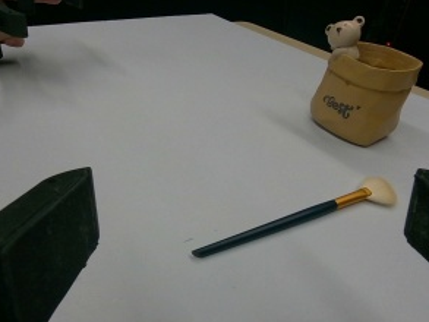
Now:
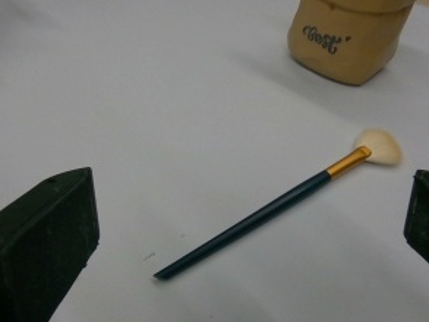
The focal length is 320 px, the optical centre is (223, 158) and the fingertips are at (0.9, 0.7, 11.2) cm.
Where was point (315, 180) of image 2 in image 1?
[325, 205]
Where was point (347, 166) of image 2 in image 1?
[351, 200]
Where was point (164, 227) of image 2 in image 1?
[201, 222]
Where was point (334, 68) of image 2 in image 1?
[346, 130]
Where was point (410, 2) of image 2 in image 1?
[407, 86]
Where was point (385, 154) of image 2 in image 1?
[383, 196]
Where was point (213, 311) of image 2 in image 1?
[235, 284]
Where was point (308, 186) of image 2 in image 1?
[319, 209]
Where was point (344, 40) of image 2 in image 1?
[355, 108]
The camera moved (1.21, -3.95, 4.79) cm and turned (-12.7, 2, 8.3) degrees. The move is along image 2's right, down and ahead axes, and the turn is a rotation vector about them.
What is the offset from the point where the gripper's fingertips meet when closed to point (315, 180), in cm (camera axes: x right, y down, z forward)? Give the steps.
Match in image 1: (325, 205)
Lens distortion: small
Corrected for the turn = (325, 205) rotated by (12.7, -2, -8.3) degrees = (313, 120)
Disparity in y = 120 - 180 = -60 px
Pixels from centre = 120 - 158 = -38 px
Depth = (focal length * move down - pixels from centre * move ahead) / disparity = (320 * (-3.95) - (-38) * 4.79) / (-60) = (-1264 - (-182.02)) / (-60) = -1081.98 / (-60) = 18.0 cm
Right of the camera = (x - centre x) * depth / focal length = (315 - 223) * 18.0 / 320 = 5.2 cm
Down from the camera = (y - centre y) * depth / focal length = (180 - 158) * 18.0 / 320 = 1.2 cm
From the fingertips = (right, down, depth) - fingertips = (5.2, 1.2, 18.0) - (0.9, 0.7, 11.2) = (4.3, 0.5, 6.8) cm
Between the fingers? no
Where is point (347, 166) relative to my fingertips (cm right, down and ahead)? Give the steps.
Match in image 1: (351, 200)
Lens distortion: small
Corrected for the turn = (351, 200) rotated by (12.7, -2, -8.3) degrees = (338, 111)
Disparity in y = 111 - 166 = -55 px
Pixels from centre = 111 - 158 = -47 px
Depth = (focal length * move down - pixels from centre * move ahead) / disparity = (320 * (-3.95) - (-47) * 4.79) / (-55) = (-1264 - (-225.13)) / (-55) = -1038.87 / (-55) = 18.9 cm
Right of the camera = (x - centre x) * depth / focal length = (347 - 223) * 18.9 / 320 = 7.3 cm
Down from the camera = (y - centre y) * depth / focal length = (166 - 158) * 18.9 / 320 = 0.5 cm
From the fingertips = (right, down, depth) - fingertips = (7.3, 0.5, 18.9) - (0.9, 0.7, 11.2) = (6.4, -0.2, 7.7) cm
Between the fingers? no
